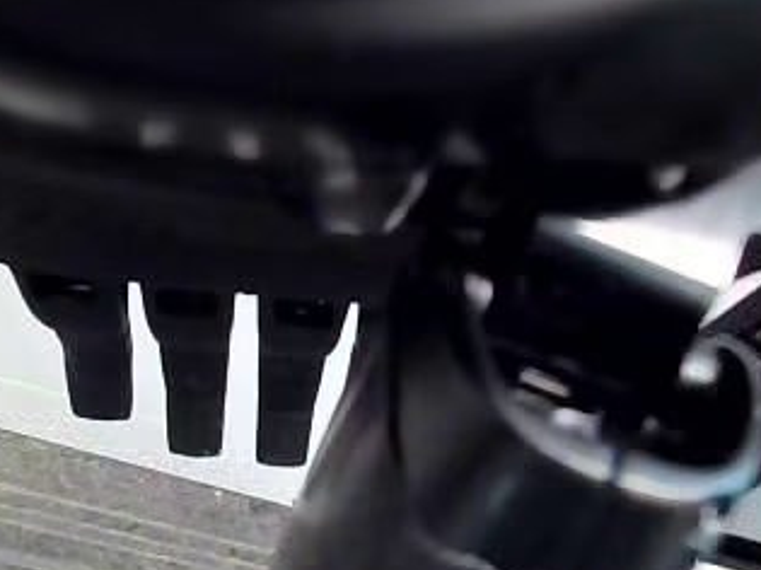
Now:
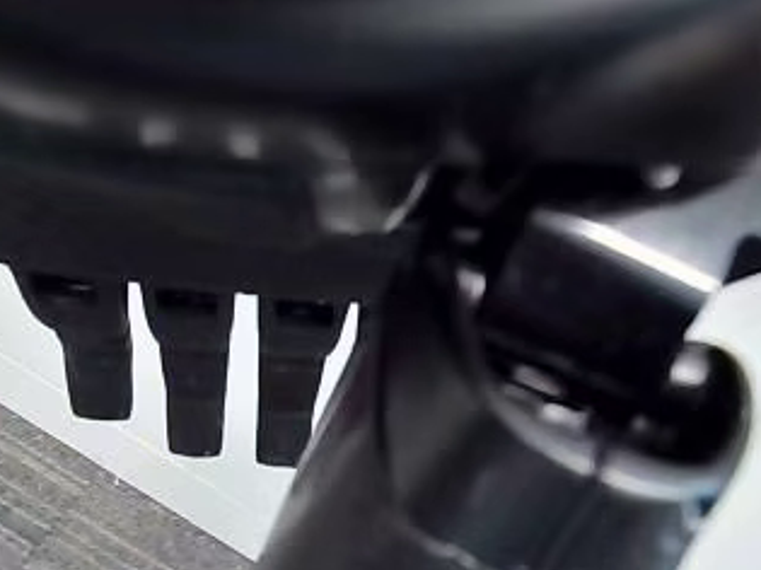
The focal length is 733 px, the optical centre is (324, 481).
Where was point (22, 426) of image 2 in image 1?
out of view
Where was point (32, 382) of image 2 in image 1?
out of view
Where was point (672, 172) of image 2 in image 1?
on the gripper
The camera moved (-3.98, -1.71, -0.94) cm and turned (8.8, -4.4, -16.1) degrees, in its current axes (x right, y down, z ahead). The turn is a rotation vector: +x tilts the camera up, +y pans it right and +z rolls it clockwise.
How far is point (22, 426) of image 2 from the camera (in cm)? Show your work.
In image 1: out of view, so can't triangulate
Depth ~ 65.5 cm
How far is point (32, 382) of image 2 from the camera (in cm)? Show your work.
In image 1: out of view, so can't triangulate
Depth ~ 60.2 cm
